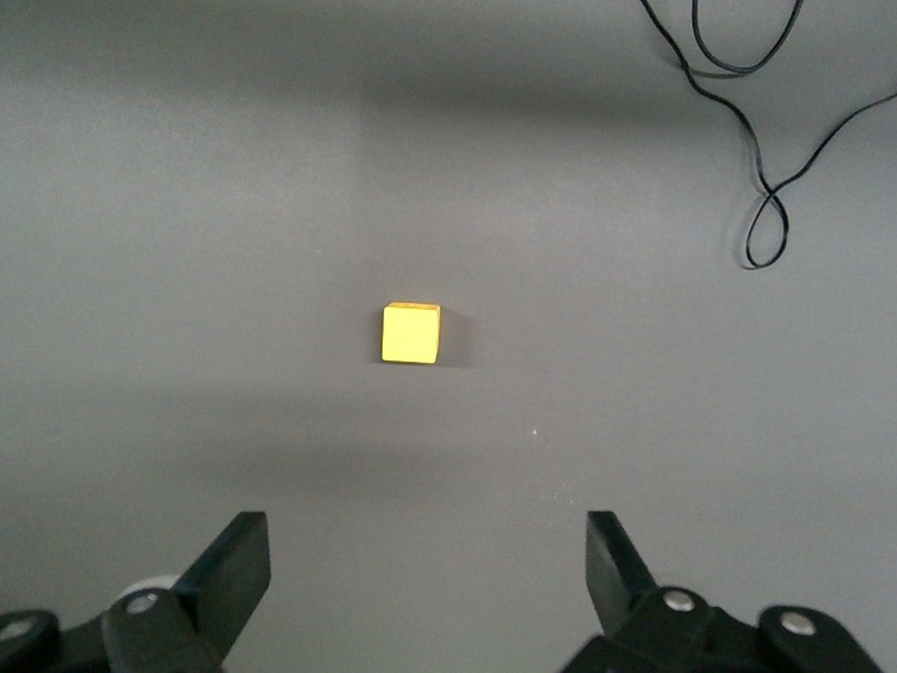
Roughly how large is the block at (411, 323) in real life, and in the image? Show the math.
Physical size ≈ 5.5 cm
Endpoints: (411, 303), (411, 362)
Apparent size = 362 - 303 = 59 px
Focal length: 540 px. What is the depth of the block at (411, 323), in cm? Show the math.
Depth = focal length · physical size / apparent size = 540 · 5.5 / 59 = 50.3 cm
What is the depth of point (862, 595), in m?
0.587
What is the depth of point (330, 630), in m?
0.597
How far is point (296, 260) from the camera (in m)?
0.537
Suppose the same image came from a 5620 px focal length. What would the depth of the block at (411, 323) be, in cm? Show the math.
Depth = focal length · physical size / apparent size = 5620 · 5.5 / 59 = 523.9 cm
